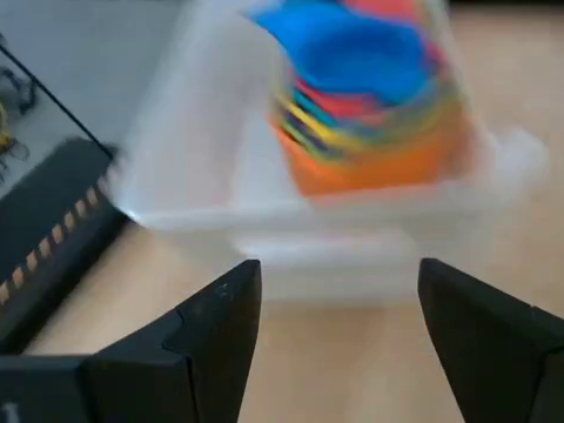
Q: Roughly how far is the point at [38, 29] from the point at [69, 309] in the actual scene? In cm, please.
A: approx. 331.4 centimeters
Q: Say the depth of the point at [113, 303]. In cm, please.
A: approx. 20.4 centimeters
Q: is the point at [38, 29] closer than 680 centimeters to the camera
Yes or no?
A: yes
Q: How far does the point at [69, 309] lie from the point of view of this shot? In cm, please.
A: approx. 20.8 centimeters
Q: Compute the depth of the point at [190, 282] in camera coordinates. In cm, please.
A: approx. 20.2 centimeters
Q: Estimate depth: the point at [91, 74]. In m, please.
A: approx. 2.312 meters
